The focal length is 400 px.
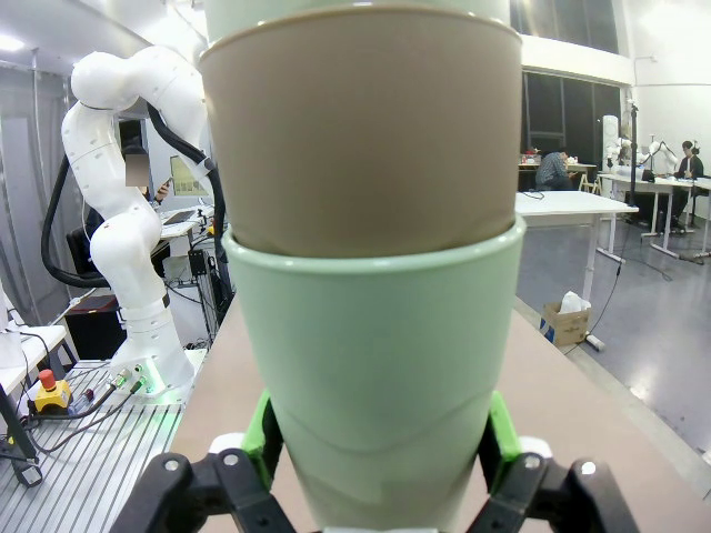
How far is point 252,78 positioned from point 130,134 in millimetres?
4928

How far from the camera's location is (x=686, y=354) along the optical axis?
189.1cm

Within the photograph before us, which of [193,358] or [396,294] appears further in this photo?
[193,358]

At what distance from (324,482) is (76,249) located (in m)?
3.138

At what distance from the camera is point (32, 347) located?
79.9 cm

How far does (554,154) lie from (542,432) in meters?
6.949

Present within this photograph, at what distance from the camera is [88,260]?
8.390 ft

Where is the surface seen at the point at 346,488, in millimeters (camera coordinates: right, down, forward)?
(-2, 57, 99)

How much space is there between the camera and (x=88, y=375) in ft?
2.804

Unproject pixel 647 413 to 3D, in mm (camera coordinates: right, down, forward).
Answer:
(1457, 656, 1528)

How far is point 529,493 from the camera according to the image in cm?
7.9

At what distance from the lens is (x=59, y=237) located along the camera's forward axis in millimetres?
3733

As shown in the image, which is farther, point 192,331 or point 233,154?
point 192,331

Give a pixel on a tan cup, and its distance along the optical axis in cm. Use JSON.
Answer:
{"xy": [361, 133], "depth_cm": 6.1}

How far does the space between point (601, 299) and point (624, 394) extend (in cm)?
131.7

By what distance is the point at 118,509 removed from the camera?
489 mm

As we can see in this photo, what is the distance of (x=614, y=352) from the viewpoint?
2078 mm

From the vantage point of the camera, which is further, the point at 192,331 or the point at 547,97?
the point at 547,97
